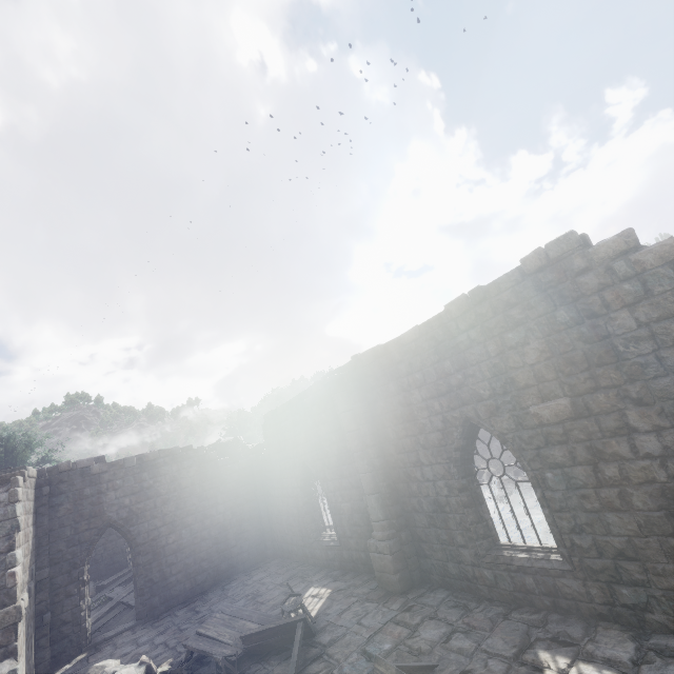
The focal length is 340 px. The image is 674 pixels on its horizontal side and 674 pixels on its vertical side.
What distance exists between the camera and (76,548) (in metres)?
13.4

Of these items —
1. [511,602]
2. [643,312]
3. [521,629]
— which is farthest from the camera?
[511,602]

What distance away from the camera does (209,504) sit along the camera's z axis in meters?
16.6

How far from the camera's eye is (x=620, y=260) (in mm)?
5895

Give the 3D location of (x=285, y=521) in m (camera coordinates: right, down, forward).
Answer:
(-2.42, 8.77, 16.00)

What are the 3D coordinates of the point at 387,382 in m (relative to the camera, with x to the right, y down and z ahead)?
(1.55, 1.42, 10.45)

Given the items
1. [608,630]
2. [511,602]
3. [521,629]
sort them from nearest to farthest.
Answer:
[608,630] → [521,629] → [511,602]

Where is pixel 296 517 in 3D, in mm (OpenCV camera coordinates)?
(-1833, 8165, 15234)

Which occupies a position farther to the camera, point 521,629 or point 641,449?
point 521,629

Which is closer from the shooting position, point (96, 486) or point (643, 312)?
point (643, 312)

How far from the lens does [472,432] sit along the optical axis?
8477 millimetres

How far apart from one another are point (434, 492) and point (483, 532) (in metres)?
1.45

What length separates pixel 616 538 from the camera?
613 centimetres

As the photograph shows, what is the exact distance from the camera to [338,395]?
11328mm

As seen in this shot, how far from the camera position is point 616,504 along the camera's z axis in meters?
6.11

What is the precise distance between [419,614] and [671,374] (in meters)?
7.70

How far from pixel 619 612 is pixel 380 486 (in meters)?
5.76

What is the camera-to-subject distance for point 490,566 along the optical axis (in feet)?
26.5

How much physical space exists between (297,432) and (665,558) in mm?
11544

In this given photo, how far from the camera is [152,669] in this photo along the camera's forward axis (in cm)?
914

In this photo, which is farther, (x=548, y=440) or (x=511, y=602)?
(x=511, y=602)

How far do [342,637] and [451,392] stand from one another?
668 cm

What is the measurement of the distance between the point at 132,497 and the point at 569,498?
651 inches
